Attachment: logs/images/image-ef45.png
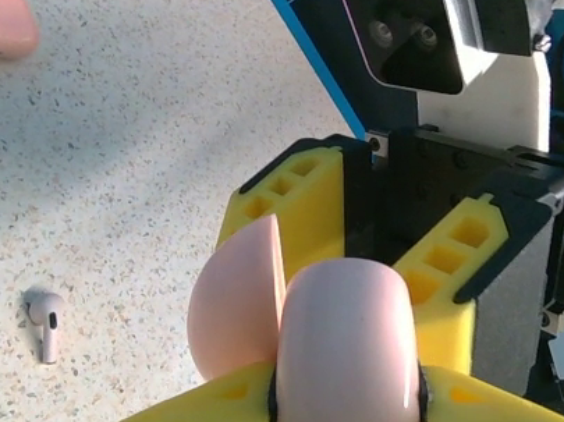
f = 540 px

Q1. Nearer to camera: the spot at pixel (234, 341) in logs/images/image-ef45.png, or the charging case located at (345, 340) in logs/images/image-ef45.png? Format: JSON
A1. {"estimate": "charging case located at (345, 340) in logs/images/image-ef45.png"}

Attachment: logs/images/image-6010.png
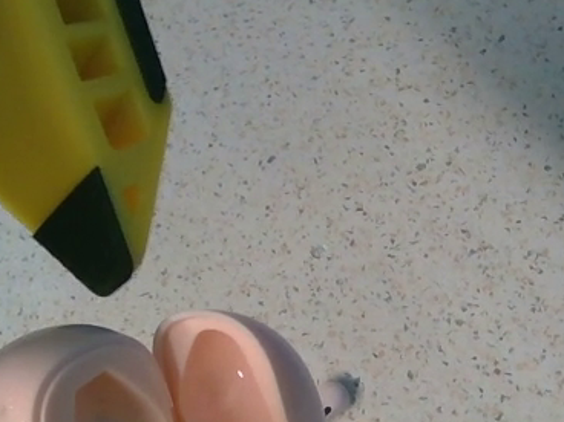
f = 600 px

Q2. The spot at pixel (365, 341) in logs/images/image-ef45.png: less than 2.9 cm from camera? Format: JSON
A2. {"estimate": false}

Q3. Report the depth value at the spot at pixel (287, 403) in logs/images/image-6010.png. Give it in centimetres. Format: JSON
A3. {"estimate_cm": 7.7}

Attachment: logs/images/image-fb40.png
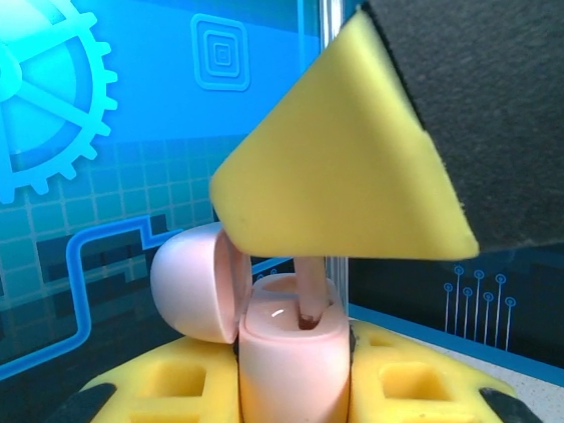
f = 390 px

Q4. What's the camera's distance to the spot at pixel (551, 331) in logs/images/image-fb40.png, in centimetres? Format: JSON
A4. {"estimate_cm": 64.7}

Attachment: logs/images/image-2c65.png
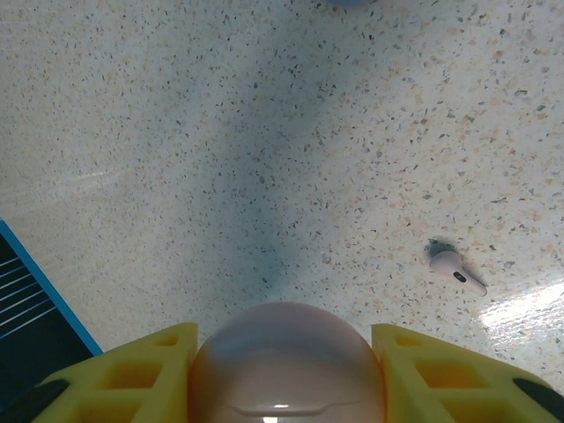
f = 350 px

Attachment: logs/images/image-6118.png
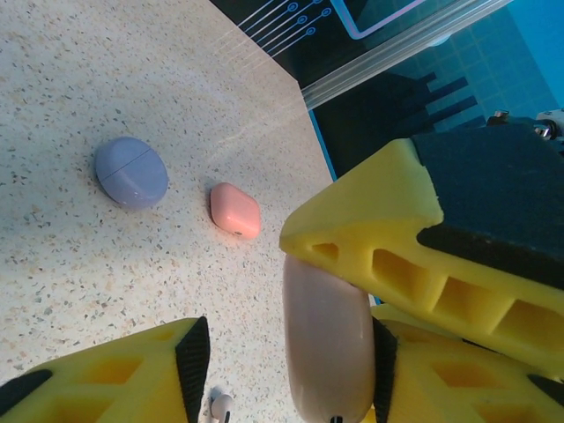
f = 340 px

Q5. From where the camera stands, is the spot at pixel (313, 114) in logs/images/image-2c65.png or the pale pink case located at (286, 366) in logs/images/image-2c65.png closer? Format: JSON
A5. {"estimate": "pale pink case located at (286, 366) in logs/images/image-2c65.png"}

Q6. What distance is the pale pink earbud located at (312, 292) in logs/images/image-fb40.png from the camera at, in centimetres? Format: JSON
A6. {"estimate_cm": 7.5}

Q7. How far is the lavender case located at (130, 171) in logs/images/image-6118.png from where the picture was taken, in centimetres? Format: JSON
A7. {"estimate_cm": 21.5}

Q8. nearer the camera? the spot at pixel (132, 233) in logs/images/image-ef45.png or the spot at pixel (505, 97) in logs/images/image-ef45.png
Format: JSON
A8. {"estimate": "spot at pixel (505, 97) in logs/images/image-ef45.png"}

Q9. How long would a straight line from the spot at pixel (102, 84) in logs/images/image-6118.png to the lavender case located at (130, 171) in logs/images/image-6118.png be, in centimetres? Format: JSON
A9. {"estimate_cm": 8.3}

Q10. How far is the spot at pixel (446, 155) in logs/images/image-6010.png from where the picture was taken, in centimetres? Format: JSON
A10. {"estimate_cm": 32.0}

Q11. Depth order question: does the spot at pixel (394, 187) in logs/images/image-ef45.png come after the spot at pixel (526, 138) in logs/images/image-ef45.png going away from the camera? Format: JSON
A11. {"estimate": true}

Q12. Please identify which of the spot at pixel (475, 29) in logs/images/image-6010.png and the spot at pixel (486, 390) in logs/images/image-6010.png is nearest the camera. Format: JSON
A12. {"estimate": "spot at pixel (486, 390) in logs/images/image-6010.png"}

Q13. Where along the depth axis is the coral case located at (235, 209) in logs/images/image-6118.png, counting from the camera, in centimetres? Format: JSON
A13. {"estimate_cm": 30.3}

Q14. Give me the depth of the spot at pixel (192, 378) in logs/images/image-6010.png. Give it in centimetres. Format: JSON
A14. {"estimate_cm": 8.2}

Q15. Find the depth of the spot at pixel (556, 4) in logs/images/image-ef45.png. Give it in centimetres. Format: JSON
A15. {"estimate_cm": 15.3}

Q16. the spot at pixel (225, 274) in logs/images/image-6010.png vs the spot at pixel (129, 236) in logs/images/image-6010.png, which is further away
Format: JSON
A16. {"estimate": "spot at pixel (225, 274) in logs/images/image-6010.png"}

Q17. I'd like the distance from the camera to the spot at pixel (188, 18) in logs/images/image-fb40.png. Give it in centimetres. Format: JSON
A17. {"estimate_cm": 58.6}

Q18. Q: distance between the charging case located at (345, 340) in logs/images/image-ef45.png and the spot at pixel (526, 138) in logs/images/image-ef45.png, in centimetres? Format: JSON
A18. {"estimate_cm": 13.5}

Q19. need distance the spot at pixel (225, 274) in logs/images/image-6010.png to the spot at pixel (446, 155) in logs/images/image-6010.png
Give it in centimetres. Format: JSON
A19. {"estimate_cm": 13.6}

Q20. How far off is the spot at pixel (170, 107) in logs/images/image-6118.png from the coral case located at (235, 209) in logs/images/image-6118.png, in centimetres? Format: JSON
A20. {"estimate_cm": 11.2}

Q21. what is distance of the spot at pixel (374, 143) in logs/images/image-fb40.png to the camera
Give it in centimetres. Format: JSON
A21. {"estimate_cm": 4.8}

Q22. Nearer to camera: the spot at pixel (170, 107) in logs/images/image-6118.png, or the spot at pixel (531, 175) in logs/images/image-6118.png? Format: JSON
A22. {"estimate": "spot at pixel (531, 175) in logs/images/image-6118.png"}

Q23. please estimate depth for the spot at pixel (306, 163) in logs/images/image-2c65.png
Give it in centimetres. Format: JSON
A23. {"estimate_cm": 22.1}

